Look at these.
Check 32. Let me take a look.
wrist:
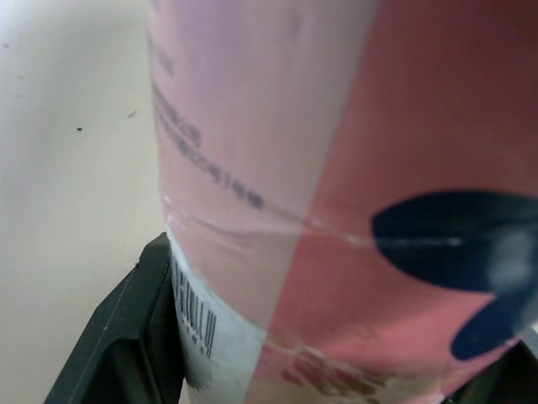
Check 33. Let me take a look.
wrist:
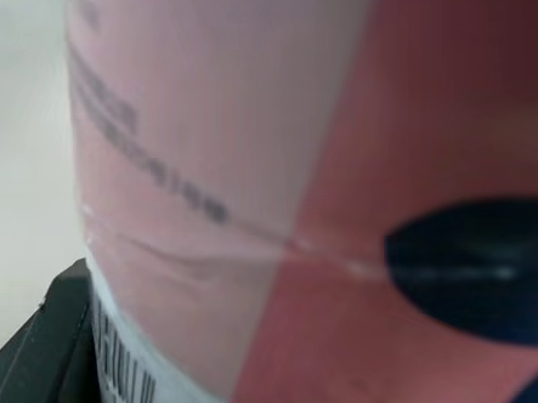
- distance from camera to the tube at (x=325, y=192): 52 mm
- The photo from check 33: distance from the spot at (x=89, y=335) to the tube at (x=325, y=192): 38 mm
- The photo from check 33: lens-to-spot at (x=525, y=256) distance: 54 mm
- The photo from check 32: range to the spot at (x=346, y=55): 55 mm
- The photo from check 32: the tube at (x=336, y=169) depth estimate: 57 mm
